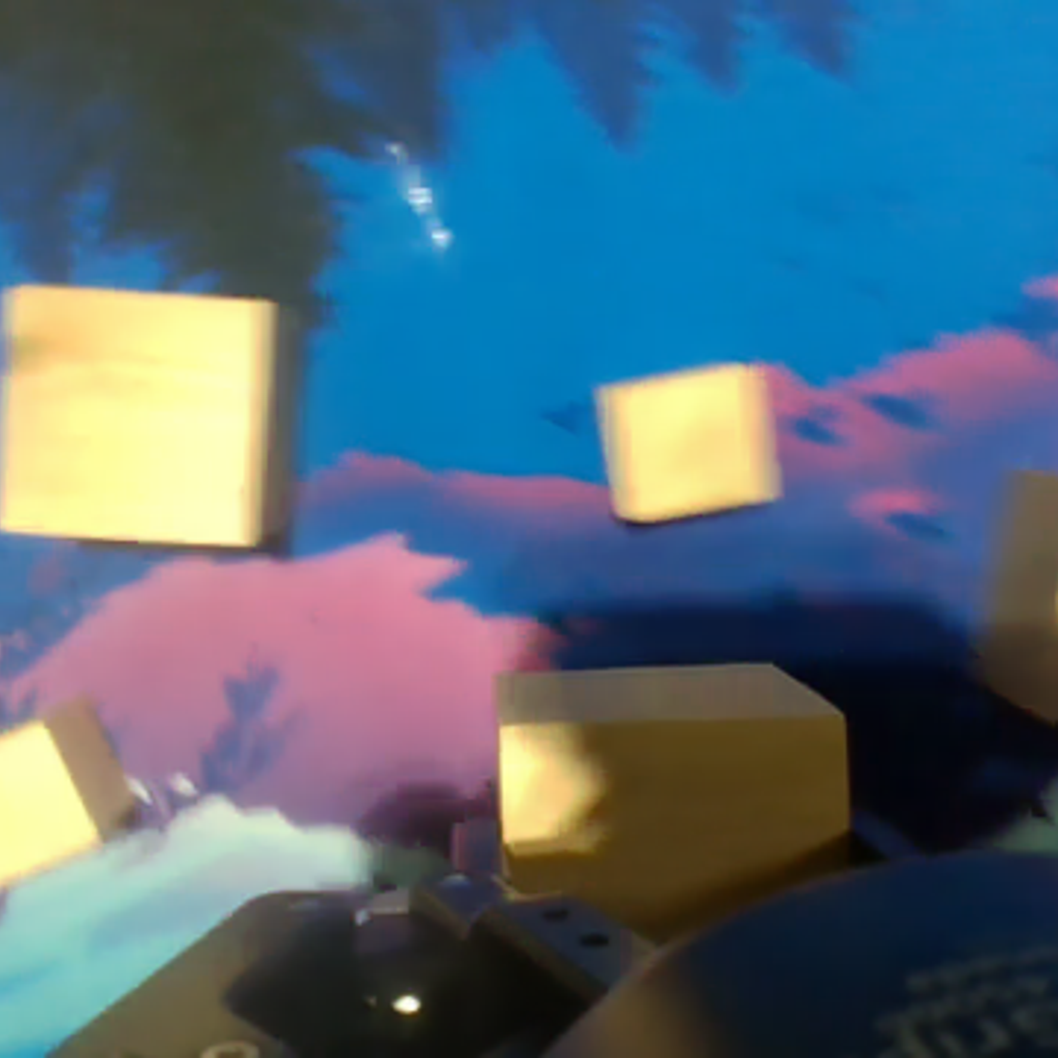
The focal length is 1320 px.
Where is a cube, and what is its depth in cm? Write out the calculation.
Position in the image: (148, 377)
Opposite edges: (139, 540), (153, 294)
Apparent span = √((153 - 139)² + (540 - 294)²) = 246 px
Physical span ≈ 4.9 cm
Depth = focal length · physical span / apparent span = 1320 · 4.9 / 246 = 26.3 cm
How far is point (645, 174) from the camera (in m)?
0.299
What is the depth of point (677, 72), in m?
0.296
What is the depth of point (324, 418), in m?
0.309
